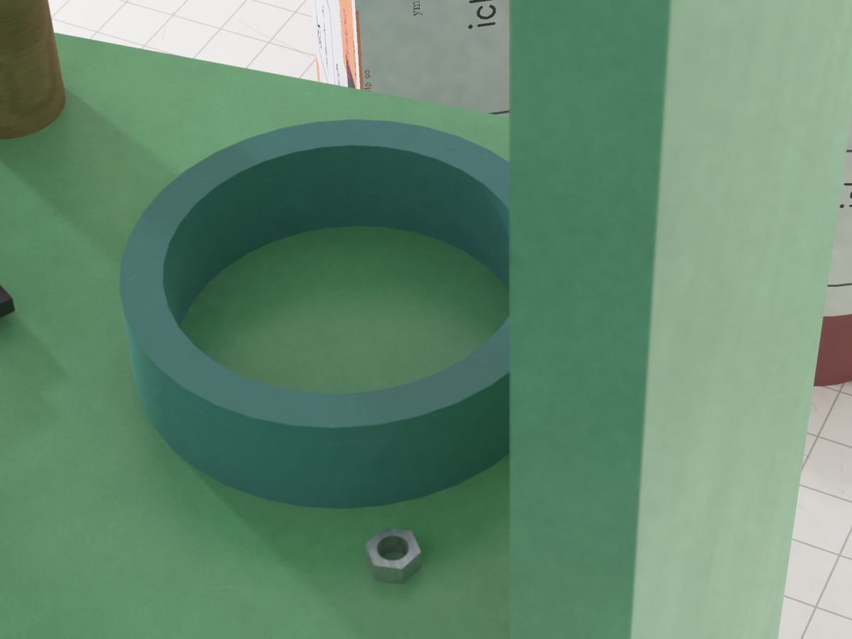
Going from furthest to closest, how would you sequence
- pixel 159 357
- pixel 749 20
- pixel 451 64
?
pixel 451 64
pixel 159 357
pixel 749 20

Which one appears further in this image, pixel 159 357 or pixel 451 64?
pixel 451 64

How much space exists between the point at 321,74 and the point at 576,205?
744 mm

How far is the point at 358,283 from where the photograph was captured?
48.3 cm

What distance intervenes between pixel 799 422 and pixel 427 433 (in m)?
0.14

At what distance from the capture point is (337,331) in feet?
1.55

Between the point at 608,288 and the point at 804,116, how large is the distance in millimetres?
143

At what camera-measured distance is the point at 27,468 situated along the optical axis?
44.7 centimetres

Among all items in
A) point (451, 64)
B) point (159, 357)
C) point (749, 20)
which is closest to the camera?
point (749, 20)

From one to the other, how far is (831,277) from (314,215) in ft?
1.29

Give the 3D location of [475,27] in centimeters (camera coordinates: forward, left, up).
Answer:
(82.0, -1.9, 11.0)

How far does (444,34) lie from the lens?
81.9cm

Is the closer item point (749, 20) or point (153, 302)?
point (749, 20)

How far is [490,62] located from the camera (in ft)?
2.73

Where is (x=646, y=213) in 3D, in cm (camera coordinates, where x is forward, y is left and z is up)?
(24.7, -2.5, 1.2)

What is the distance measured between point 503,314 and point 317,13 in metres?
0.51

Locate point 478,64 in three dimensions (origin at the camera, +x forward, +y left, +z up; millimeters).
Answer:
(832, -20, 98)

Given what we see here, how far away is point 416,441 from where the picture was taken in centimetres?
42.6

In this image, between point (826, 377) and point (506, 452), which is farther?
point (826, 377)

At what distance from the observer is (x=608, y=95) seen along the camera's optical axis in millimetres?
237

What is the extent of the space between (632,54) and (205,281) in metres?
0.26

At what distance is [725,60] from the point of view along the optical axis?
0.27 metres

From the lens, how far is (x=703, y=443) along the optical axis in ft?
1.11
